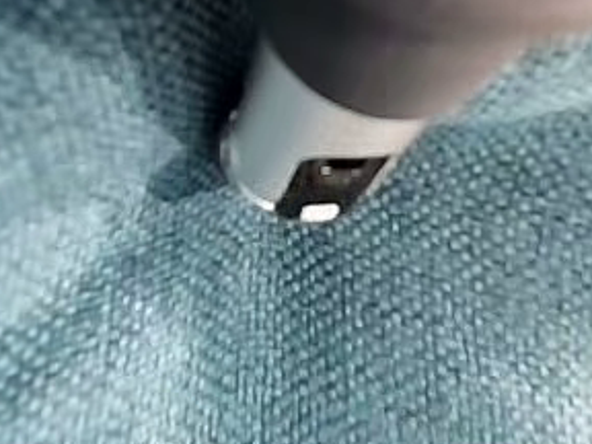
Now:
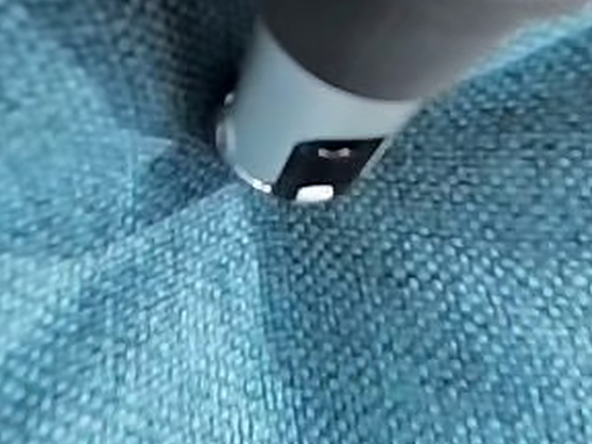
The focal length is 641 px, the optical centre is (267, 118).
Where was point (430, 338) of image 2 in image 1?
[402, 370]
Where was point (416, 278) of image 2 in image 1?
[399, 313]
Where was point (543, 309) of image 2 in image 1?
[513, 364]
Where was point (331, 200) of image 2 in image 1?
[332, 220]
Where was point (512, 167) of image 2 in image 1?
[517, 229]
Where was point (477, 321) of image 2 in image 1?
[450, 365]
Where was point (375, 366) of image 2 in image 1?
[345, 384]
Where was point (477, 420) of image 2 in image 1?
out of view
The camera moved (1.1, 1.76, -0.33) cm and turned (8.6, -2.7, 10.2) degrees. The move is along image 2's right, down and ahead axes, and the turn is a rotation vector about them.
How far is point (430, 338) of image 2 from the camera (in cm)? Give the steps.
In image 1: (402, 370)
Lens distortion: small
With the camera's turn undone = (402, 370) rotated by (-8.6, 2.7, -10.2) degrees = (500, 459)
Disparity in y = 459 − 338 = 121 px
Pixels from centre = 459 − 118 = 341 px
Depth = (focal length × move down − pixels from centre × move ahead) ÷ disparity = (641 × 1.76 − 341 × (-0.33)) ÷ 121 = (1128.16 − (-112.53)) ÷ 121 = 1240.69 ÷ 121 = 10.3 cm
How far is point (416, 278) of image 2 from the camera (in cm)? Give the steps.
In image 1: (399, 313)
Lens distortion: small
With the camera's turn undone = (399, 313) rotated by (-8.6, 2.7, -10.2) degrees = (483, 395)
Disparity in y = 395 − 278 = 117 px
Pixels from centre = 395 − 118 = 277 px
Depth = (focal length × move down − pixels from centre × move ahead) ÷ disparity = (641 × 1.76 − 277 × (-0.33)) ÷ 117 = (1128.16 − (-91.41)) ÷ 117 = 1219.57 ÷ 117 = 10.4 cm
